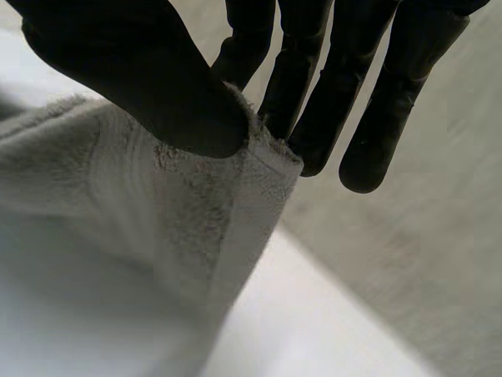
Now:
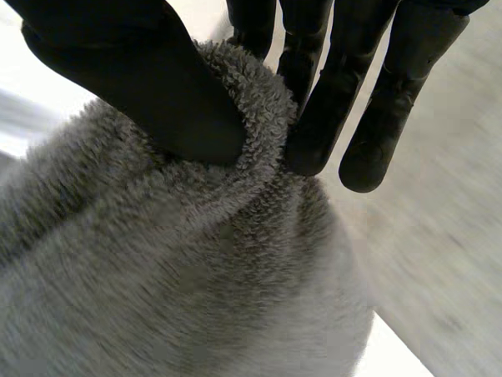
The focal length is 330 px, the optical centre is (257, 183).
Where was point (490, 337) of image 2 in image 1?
[334, 204]
